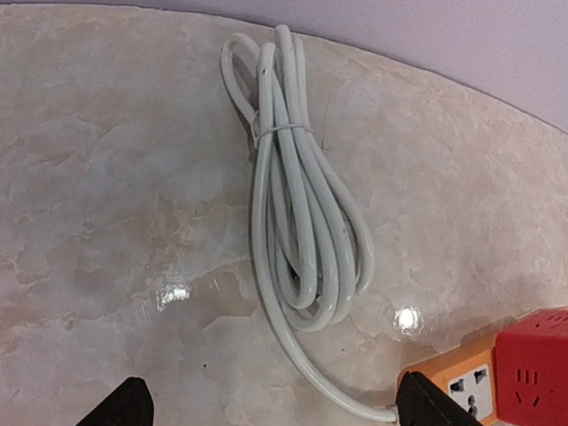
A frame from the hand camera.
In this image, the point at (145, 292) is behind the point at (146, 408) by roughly 86 millimeters.
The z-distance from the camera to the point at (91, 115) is 193 millimeters.
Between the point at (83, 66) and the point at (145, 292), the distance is 150 millimeters.
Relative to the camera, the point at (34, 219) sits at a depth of 169 millimeters.
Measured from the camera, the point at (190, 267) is 186 millimeters away.
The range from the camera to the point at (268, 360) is 183 millimeters.
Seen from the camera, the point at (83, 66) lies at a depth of 200 millimeters.
